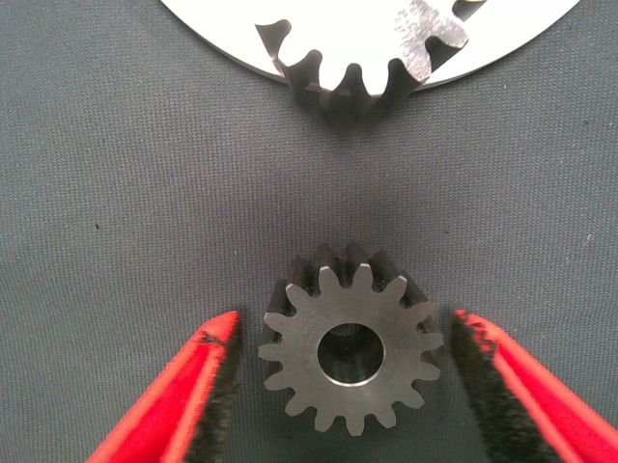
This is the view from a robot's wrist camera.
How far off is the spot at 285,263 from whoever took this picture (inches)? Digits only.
4.1

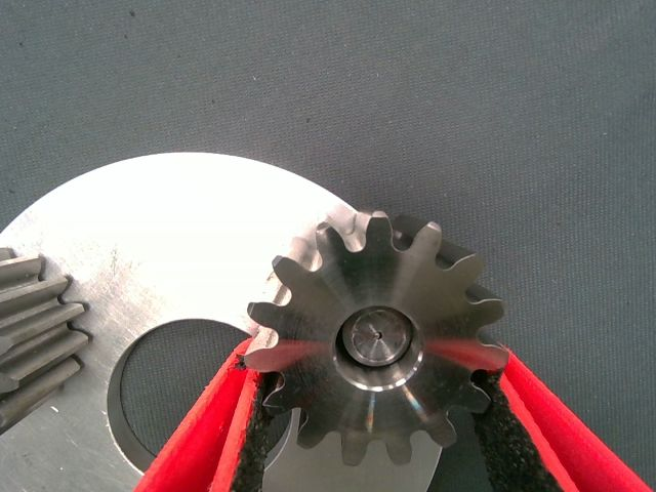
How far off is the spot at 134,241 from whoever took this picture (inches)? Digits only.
4.0

